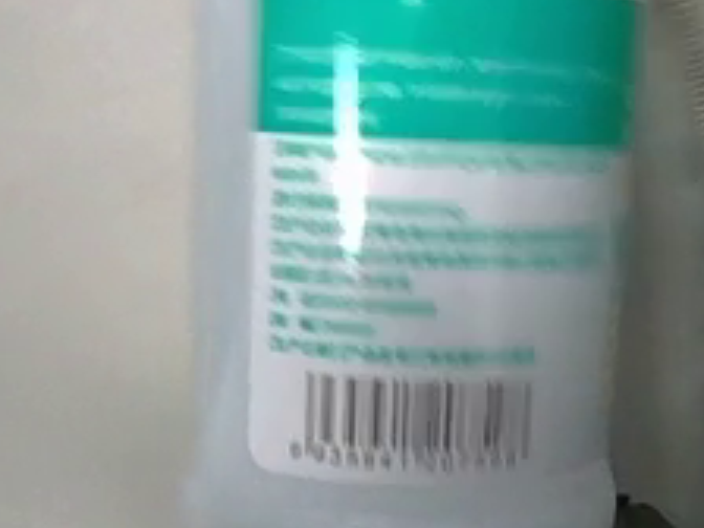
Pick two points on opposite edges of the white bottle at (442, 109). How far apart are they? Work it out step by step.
Real span ≈ 3.9 cm
Edge pixels: (198, 108), (629, 110)
Span in pixels = √((629 - 198)² + (110 - 108)²) = 431 px
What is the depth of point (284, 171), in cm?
10.7
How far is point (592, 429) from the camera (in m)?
0.12
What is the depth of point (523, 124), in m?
0.11
